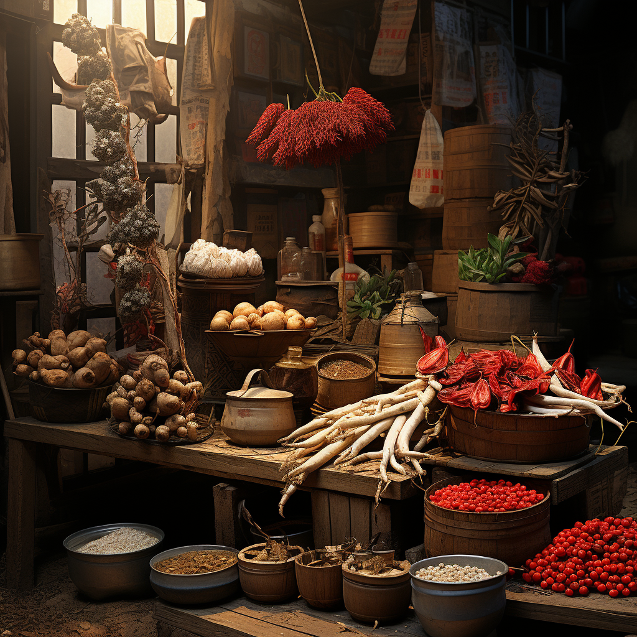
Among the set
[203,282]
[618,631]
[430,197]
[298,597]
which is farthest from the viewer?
[430,197]

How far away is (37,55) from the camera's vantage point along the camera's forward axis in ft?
13.8

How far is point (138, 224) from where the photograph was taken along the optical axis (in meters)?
3.28

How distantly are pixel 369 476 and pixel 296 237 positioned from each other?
12.2 feet

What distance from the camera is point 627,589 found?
7.12 ft

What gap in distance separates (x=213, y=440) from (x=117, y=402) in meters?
0.46

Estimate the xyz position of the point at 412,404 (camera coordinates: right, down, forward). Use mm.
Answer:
(388, 355, 2873)

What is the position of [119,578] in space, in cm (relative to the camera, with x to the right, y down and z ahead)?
(-93, 121, 323)

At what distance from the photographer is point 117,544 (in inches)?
130

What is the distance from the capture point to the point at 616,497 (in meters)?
2.91

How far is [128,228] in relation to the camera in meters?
3.28

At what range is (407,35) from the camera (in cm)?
591

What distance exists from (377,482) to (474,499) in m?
0.35

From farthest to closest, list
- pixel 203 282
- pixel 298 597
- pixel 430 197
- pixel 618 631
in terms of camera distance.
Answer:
pixel 430 197, pixel 203 282, pixel 298 597, pixel 618 631

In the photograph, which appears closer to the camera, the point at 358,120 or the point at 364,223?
the point at 358,120

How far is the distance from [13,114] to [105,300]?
128cm

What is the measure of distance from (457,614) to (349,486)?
0.64m

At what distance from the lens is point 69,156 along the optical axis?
446cm

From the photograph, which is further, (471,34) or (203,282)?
(471,34)

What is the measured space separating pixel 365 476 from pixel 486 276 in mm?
2230

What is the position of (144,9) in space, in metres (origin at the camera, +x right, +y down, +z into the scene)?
(-1.22, -2.16, 4.85)

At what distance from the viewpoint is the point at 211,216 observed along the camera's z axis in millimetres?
5172

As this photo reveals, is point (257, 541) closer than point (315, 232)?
Yes
